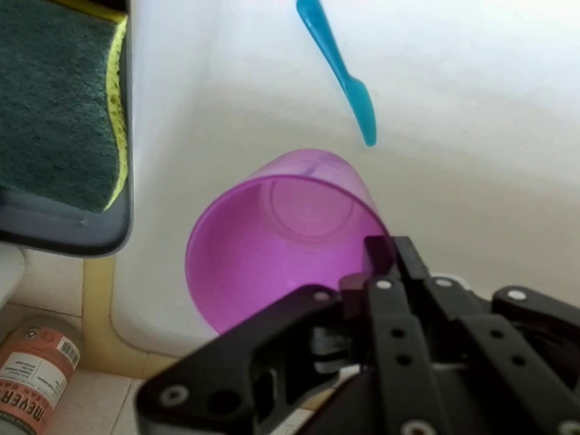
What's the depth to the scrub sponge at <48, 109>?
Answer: The depth is 239 mm.
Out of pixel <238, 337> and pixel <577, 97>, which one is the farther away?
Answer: Looks like pixel <577, 97>.
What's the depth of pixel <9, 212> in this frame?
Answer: 300 mm.
